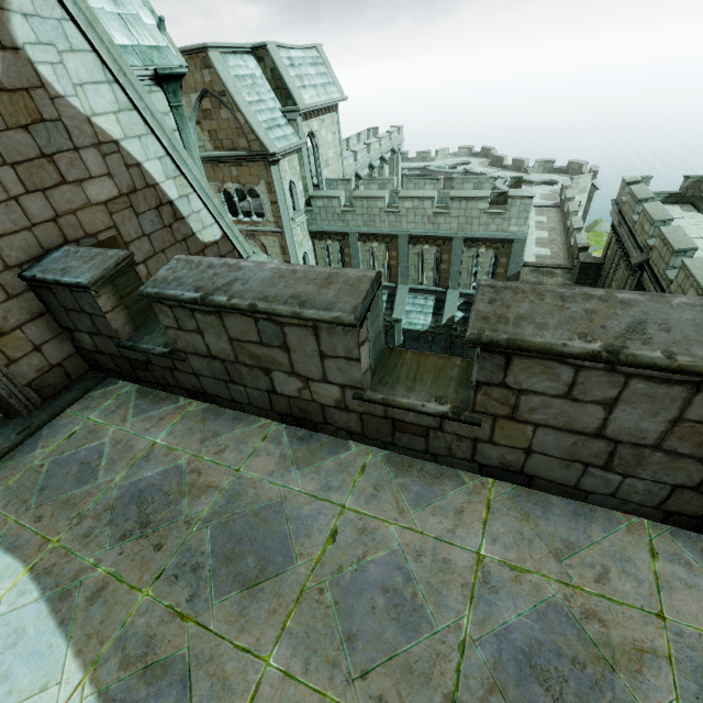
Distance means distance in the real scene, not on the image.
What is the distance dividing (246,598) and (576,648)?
235 centimetres

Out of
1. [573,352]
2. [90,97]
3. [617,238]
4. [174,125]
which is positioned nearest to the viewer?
[573,352]

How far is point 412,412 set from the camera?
3.19 meters

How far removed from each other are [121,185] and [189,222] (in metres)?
1.32

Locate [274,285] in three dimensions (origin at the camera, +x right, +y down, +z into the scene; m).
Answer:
(-0.71, -0.61, 3.24)

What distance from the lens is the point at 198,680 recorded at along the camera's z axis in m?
2.39

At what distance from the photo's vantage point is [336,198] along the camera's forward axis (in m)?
21.1

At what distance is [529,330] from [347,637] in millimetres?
2508

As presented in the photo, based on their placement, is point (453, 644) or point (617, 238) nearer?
point (453, 644)

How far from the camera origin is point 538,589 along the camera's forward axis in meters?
2.61

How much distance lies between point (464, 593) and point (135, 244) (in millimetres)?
6290

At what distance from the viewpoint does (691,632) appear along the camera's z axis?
7.68 ft

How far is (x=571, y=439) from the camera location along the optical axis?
271cm

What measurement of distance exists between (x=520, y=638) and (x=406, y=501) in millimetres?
1204

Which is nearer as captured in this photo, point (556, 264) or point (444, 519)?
point (444, 519)

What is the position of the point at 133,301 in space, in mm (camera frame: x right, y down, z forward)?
(-2736, -627, 4410)

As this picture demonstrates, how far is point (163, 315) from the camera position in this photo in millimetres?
3713

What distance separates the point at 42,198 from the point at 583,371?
6.13 metres

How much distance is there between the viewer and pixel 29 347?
14.8 feet

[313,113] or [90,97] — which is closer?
[90,97]

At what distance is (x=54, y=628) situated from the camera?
2.71m

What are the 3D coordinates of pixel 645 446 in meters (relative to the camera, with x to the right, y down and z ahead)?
(2.10, 0.68, 2.51)

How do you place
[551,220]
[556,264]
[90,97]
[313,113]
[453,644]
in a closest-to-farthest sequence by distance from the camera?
1. [453,644]
2. [90,97]
3. [313,113]
4. [556,264]
5. [551,220]
